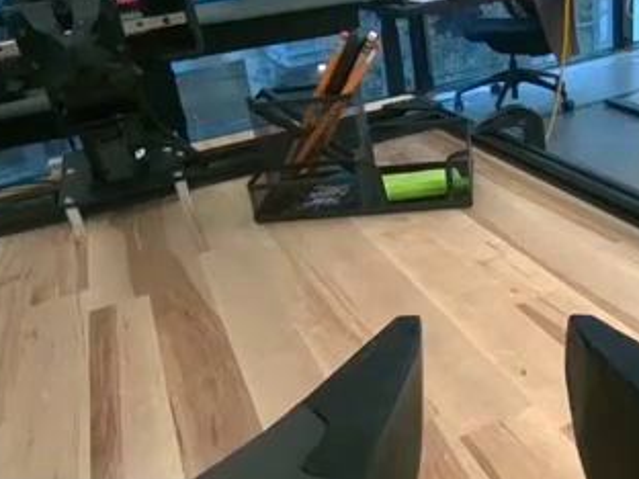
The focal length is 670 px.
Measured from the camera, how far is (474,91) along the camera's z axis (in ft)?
11.740

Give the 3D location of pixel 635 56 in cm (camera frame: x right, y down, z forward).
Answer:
(203.1, -118.4, 396.3)

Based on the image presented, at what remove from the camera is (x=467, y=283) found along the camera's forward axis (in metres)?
0.463

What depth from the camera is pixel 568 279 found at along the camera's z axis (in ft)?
1.450

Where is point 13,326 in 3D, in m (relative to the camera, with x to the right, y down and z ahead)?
(-0.219, 0.063, 0.535)

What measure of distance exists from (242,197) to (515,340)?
0.368 meters

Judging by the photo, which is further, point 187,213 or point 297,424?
point 187,213

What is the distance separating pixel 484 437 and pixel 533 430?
2.5 centimetres

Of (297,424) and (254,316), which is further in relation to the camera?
(254,316)

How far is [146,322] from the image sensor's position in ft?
1.649

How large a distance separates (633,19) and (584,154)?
1.903 m

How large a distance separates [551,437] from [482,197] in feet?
0.995

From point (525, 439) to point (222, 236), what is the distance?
1.192 ft

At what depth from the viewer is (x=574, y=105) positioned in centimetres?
337.9

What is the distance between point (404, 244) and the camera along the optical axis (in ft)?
1.752

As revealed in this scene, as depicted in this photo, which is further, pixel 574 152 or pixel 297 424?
pixel 574 152

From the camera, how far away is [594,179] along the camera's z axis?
555mm

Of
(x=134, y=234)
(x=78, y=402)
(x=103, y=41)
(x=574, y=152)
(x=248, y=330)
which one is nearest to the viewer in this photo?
(x=78, y=402)

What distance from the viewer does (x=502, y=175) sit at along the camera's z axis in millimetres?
627

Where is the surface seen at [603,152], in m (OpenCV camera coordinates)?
(1.254, -0.385, 2.764)

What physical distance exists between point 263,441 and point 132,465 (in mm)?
330

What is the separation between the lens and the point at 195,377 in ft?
1.411

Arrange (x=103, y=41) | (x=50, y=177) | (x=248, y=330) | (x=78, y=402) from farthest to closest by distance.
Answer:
(x=50, y=177) > (x=103, y=41) > (x=248, y=330) > (x=78, y=402)
